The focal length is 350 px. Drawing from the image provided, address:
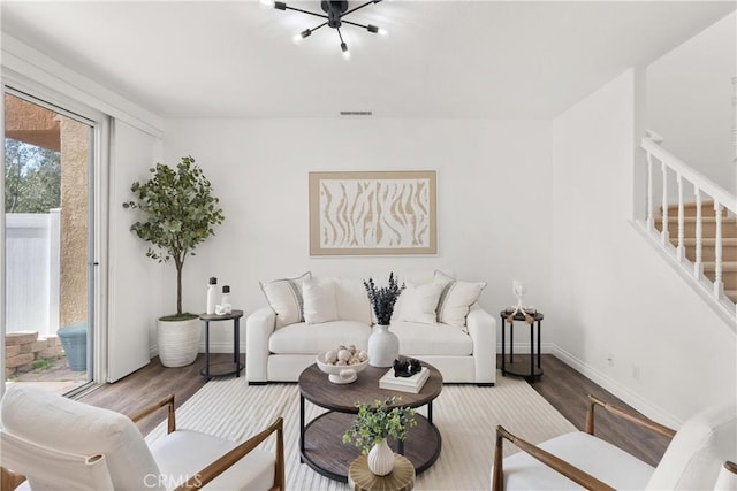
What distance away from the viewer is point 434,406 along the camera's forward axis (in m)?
2.74

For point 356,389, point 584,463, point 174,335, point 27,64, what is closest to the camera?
point 584,463

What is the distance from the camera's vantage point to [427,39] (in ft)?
7.97

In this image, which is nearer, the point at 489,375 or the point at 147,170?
the point at 489,375

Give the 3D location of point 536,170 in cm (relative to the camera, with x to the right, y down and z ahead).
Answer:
(195, -87, 407)

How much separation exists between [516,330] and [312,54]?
3539 mm

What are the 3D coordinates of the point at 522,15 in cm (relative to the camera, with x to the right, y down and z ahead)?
(95, -142, 216)

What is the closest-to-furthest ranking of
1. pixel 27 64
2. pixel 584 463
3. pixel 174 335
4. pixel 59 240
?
pixel 584 463 < pixel 27 64 < pixel 59 240 < pixel 174 335

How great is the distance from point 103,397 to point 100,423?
2580 millimetres

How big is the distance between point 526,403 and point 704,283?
1.48 m

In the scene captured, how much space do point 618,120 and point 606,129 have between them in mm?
164

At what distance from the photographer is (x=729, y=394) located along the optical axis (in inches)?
83.4

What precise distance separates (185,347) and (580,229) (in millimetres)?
4237

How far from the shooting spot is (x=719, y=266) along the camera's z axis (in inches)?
89.0

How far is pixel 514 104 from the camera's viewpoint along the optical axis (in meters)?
3.62

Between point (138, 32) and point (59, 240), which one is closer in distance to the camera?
point (138, 32)

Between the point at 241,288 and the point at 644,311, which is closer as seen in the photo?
the point at 644,311

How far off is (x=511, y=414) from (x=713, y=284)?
1.62m

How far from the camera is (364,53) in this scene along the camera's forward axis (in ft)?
8.58

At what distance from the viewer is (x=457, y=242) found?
4098 mm

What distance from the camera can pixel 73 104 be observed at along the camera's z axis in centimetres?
296

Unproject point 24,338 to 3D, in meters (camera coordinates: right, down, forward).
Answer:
(-2.57, 0.70, 2.62)

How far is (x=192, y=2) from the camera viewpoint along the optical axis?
2.04 m
